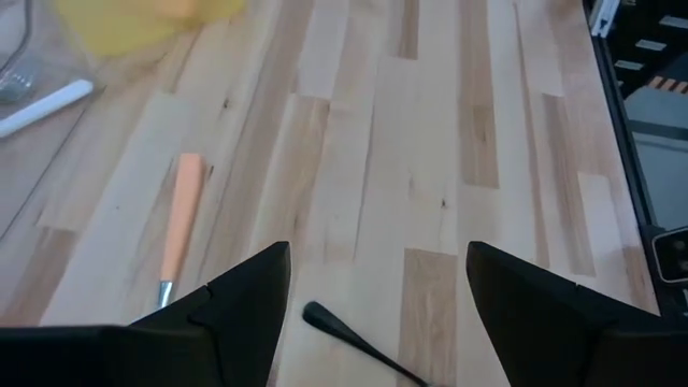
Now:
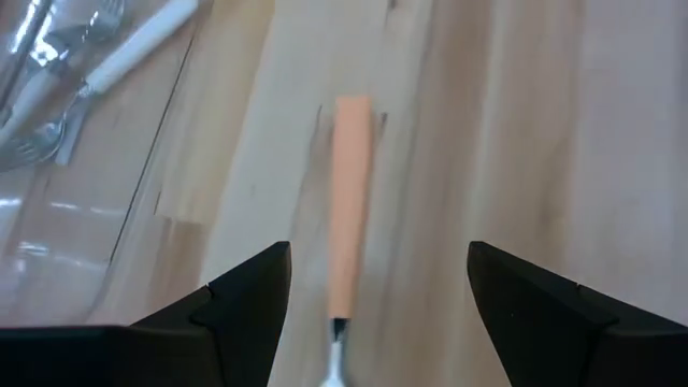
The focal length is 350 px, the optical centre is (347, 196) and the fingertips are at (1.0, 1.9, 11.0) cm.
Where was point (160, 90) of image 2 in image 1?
[53, 141]
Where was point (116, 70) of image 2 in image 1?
[20, 122]
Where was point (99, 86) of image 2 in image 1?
[3, 131]
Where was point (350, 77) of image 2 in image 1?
[194, 143]
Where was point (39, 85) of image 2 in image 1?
out of view
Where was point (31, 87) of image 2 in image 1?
out of view
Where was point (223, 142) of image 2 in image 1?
[99, 178]
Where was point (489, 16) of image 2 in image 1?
[279, 117]
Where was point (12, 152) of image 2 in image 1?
out of view
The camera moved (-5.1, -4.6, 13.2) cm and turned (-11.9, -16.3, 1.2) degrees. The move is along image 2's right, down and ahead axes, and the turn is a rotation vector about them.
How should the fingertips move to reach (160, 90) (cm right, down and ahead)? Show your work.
Match in image 1: (53, 141)
Lens distortion: small, but there's too little parallax to triangulate reliably
Depth ~ 21.5 cm
Right of the camera = (x - centre x) * depth / focal length = (160 - 347) * 21.5 / 350 = -11.5 cm
Down from the camera = (y - centre y) * depth / focal length = (90 - 196) * 21.5 / 350 = -6.5 cm
From the fingertips = (right, down, depth) - fingertips = (-11.5, -6.5, 21.5) - (1.0, 1.9, 11.0) = (-12.5, -8.4, 10.5) cm
Between the fingers? no
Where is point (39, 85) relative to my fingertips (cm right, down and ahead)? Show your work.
Match in image 1: out of view, so can't triangulate
Depth ~ 21.0 cm
Right of the camera ~ -18.8 cm
Down from the camera ~ -6.8 cm
From the fingertips = (right, down, depth) - fingertips = (-18.8, -6.8, 21.0) - (1.0, 1.9, 11.0) = (-19.8, -8.7, 10.0) cm
Between the fingers? no
